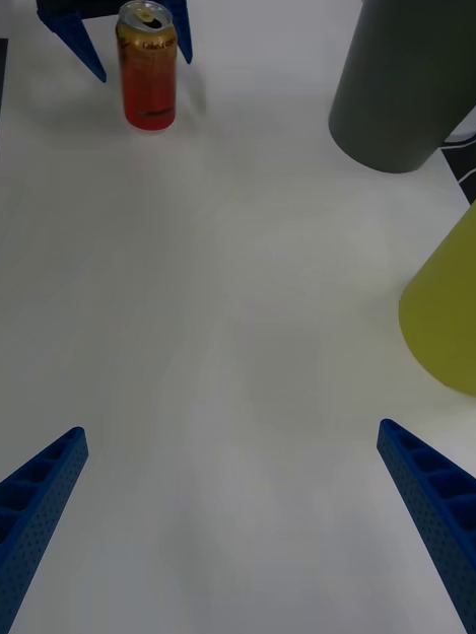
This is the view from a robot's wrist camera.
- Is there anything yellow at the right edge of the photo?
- Yes, there is.
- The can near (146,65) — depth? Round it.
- 16 inches
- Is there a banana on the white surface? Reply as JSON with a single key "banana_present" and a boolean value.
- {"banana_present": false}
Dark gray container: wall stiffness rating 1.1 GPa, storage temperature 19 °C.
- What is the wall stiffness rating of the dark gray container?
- 1.1 GPa
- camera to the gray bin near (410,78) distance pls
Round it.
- 17 inches
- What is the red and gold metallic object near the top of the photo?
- A drink can.
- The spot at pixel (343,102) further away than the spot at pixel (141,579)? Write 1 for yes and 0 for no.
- 1
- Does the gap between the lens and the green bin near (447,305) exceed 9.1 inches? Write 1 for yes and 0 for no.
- 1
